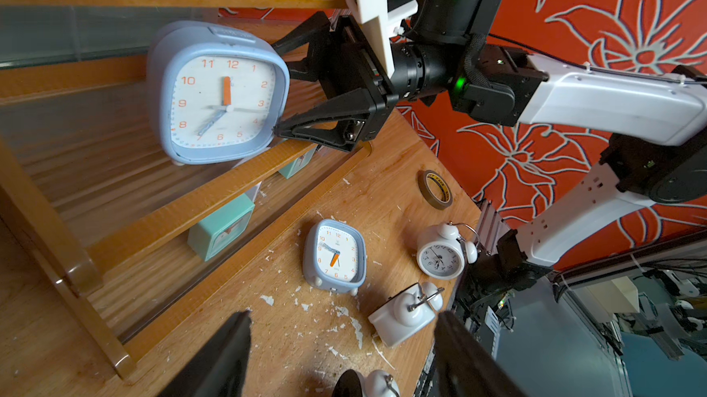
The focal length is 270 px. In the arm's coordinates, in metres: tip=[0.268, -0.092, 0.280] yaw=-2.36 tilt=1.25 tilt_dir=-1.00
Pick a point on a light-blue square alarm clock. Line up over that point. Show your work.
Light-blue square alarm clock: pixel (219, 93)
Going straight down, the gripper lands at: (198, 387)
Gap right in the picture ≈ -0.069 m (measured parallel to the ground, though from here the point appears right of the landing spot)
Gap up in the picture ≈ 0.140 m
Picture right, in the arm's axes = (cos(yaw), sin(yaw)) = (cos(-2.36), sin(-2.36)) = (-0.710, -0.704)
Picture up, in the arm's axes = (-sin(yaw), cos(yaw)) = (0.704, -0.710)
Move = gap right * picture right + gap up * picture up = -0.069 * (-0.710, -0.704) + 0.140 * (0.704, -0.710) = (0.148, -0.051) m
Goal = tip + move = (0.268, -0.092) + (0.148, -0.051) = (0.416, -0.143) m
Distance to move = sqrt(0.148^2 + (-0.051)^2) = 0.157 m
Lined up already (within 0.02 m)? 0.157 >= 0.02, so no
